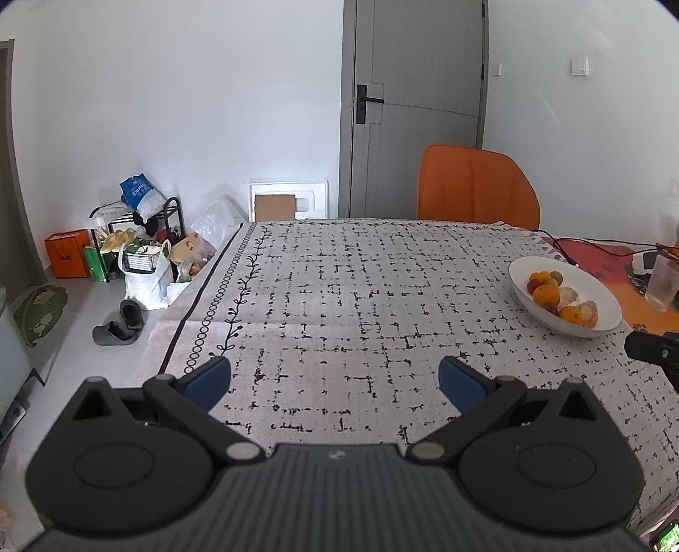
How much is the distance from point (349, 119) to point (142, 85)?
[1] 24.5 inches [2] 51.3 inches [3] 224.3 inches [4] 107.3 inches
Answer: 2
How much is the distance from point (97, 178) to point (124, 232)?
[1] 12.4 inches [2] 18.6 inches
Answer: 2
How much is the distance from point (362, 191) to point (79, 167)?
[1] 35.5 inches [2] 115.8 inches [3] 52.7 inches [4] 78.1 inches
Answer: 4
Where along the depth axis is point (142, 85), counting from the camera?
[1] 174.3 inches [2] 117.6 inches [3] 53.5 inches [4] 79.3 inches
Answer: 3
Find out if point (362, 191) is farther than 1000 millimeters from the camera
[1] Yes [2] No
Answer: 1
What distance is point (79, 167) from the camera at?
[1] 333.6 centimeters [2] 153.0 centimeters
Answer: 2
